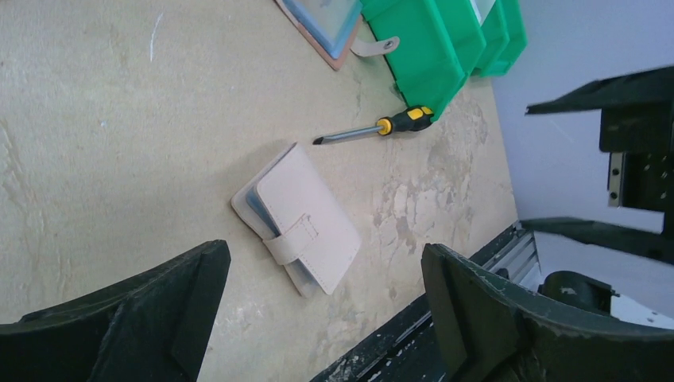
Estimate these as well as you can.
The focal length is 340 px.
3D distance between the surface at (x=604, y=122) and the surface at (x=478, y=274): 260 millimeters
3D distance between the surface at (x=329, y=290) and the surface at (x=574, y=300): 330 millimeters
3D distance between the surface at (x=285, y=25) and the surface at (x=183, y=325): 277 millimeters
